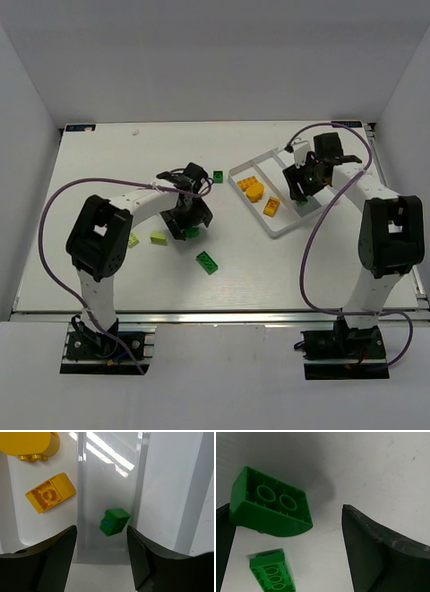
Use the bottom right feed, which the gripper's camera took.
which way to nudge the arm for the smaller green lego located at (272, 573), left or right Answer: Looks like left.
